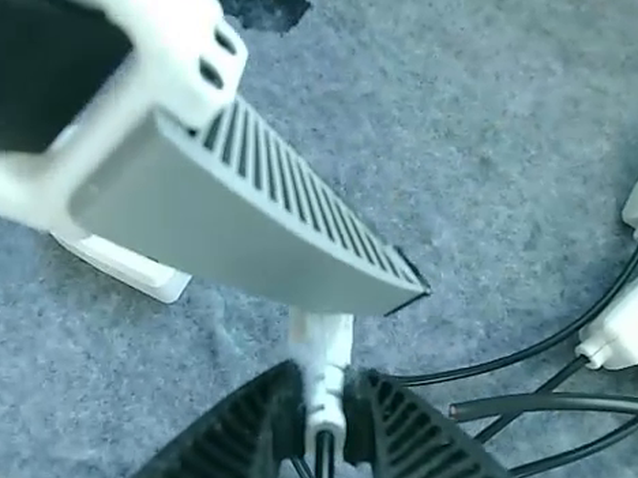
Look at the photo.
> Report the depth value at point [15, 373]. (in inches)
8.6 inches
> Report the depth value at the small white plug at [323, 337]. (in inches)
5.4 inches
> Report the depth value at point [331, 392]. (in inches)
4.8 inches
> Report the depth value at point [505, 364]. (in inches)
8.4 inches
> Report the depth value at point [216, 305]. (in inches)
9.0 inches
> Report the depth value at point [389, 151]. (in inches)
10.1 inches
